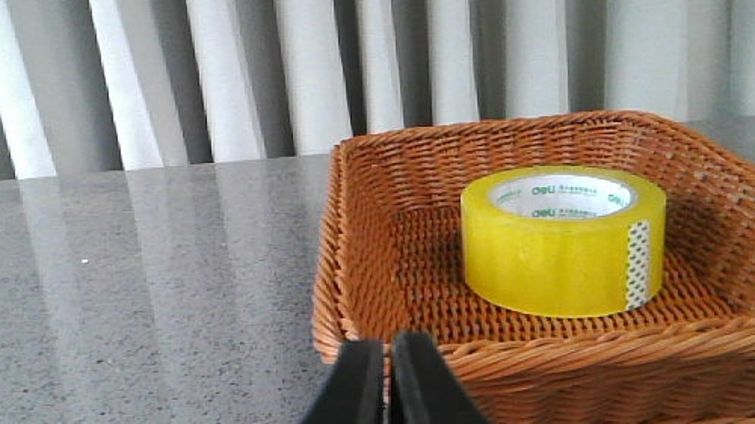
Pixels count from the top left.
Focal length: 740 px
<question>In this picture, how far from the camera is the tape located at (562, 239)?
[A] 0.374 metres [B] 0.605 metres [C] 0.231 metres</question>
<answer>[A]</answer>
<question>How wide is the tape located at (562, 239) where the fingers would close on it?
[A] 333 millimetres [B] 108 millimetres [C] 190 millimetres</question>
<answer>[B]</answer>
